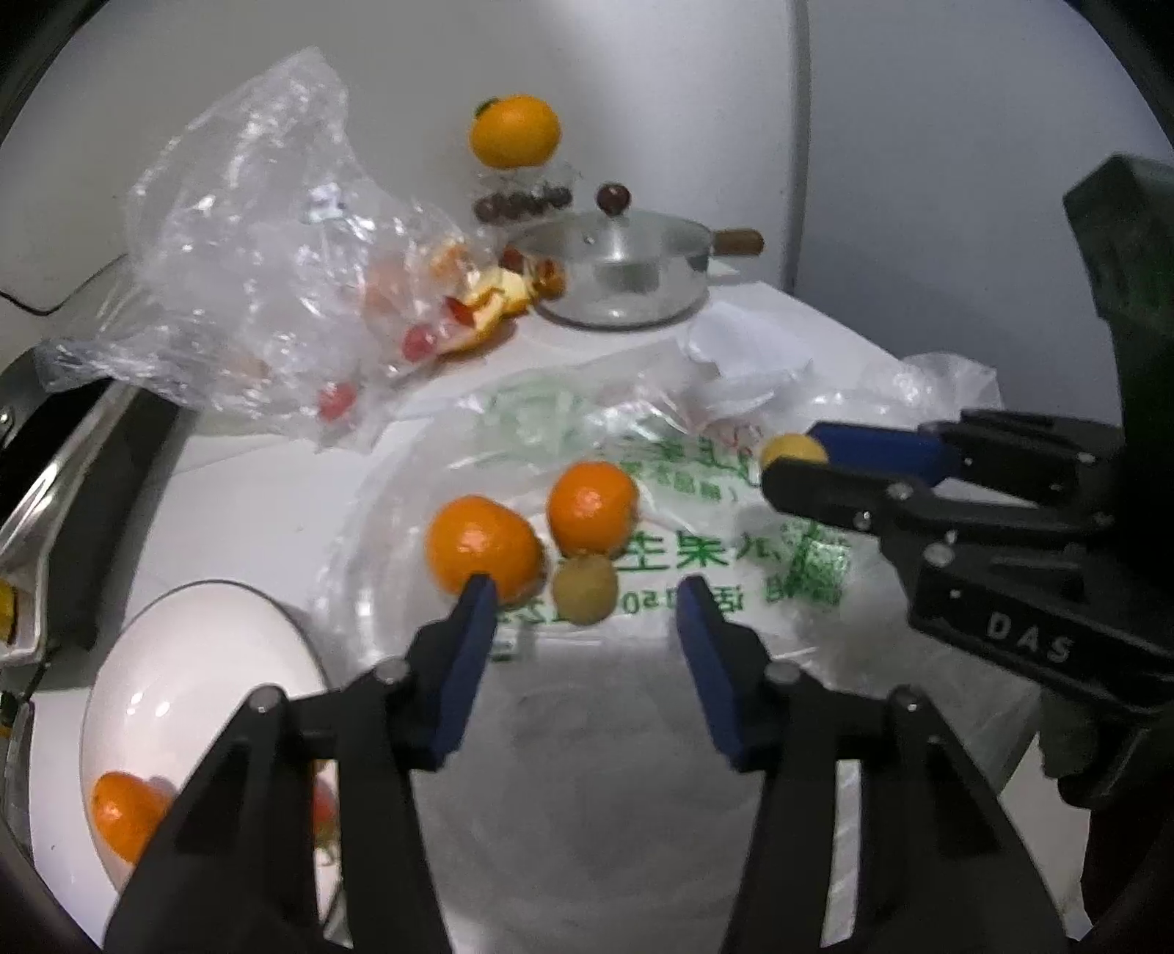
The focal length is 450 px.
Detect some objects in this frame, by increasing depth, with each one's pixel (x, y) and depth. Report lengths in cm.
1. clear plastic bag: [587, 803]; 11.6 cm
2. orange fruit: [472, 535]; 15.2 cm
3. orange fruit: [592, 508]; 16.8 cm
4. silver pot with lid: [614, 266]; 29.8 cm
5. orange fruit: [516, 131]; 34.9 cm
6. clear plastic bag: [507, 201]; 41.6 cm

